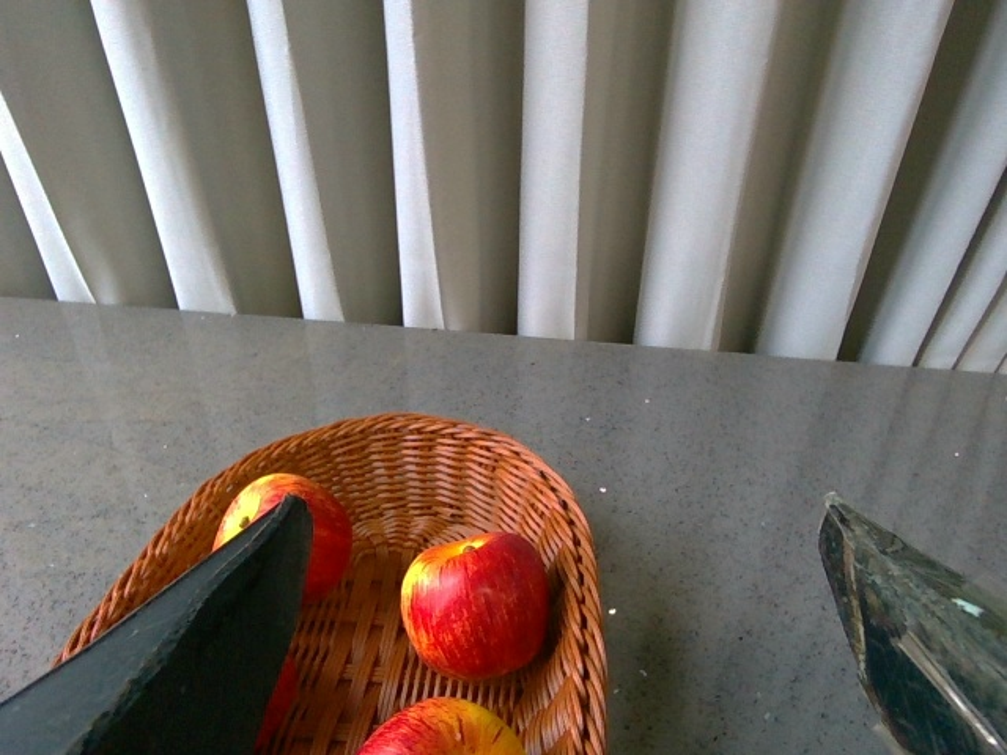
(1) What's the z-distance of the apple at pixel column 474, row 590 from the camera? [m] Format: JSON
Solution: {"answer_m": 0.285}
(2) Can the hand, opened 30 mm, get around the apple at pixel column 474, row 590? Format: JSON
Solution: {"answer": false}
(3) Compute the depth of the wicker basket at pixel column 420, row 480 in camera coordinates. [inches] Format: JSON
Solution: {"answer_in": 17.1}
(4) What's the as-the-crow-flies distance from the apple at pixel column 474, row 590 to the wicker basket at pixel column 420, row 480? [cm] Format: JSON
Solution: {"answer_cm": 15.8}
